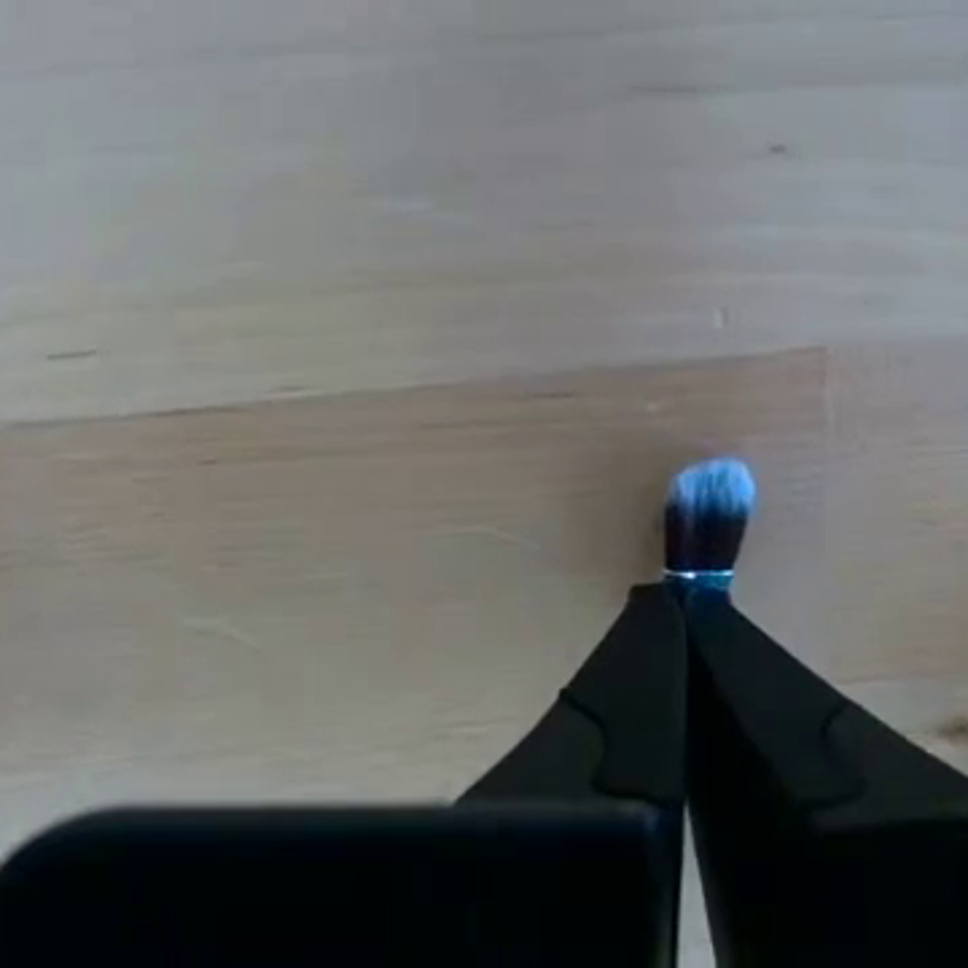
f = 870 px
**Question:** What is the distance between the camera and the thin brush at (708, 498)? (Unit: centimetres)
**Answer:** It's about 10.2 centimetres away.

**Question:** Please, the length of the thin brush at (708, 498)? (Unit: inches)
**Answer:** I'd say 0.6 inches.

